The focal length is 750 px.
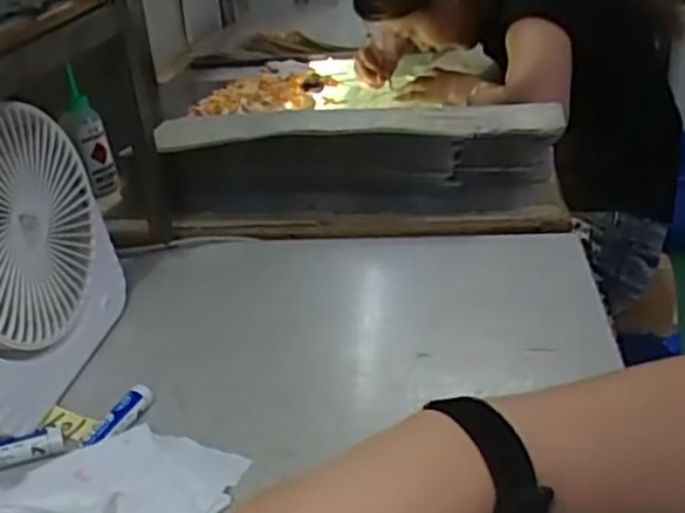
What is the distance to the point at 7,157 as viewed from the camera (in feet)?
1.599

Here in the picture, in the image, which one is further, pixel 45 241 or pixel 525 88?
pixel 525 88

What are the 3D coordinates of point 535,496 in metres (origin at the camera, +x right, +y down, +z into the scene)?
(0.076, 0.095, 0.307)

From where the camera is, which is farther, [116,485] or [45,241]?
[45,241]

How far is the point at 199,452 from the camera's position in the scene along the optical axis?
477 millimetres

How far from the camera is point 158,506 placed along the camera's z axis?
42.1 cm

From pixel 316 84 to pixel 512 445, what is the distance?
1125 mm

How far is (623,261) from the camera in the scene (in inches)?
49.83

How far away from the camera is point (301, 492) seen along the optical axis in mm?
293

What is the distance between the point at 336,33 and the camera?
8.396 feet

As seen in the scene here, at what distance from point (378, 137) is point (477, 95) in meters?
0.391

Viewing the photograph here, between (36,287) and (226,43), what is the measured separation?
1298 millimetres

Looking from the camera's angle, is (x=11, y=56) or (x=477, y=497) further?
(x=11, y=56)

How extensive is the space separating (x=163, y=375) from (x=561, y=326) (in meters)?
0.297

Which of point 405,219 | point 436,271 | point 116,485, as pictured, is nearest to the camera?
point 116,485

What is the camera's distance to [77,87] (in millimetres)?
869

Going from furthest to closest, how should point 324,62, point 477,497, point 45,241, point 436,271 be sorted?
point 324,62 > point 436,271 > point 45,241 > point 477,497

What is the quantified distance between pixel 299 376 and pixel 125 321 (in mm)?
177

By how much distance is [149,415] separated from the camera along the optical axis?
0.514m

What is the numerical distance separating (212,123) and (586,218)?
2.117 ft

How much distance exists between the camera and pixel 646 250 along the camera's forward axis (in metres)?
1.254

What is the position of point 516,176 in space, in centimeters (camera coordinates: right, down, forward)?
(17.4, -8.0, 76.4)

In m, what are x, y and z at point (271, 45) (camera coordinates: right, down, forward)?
(-0.159, -0.469, 1.651)
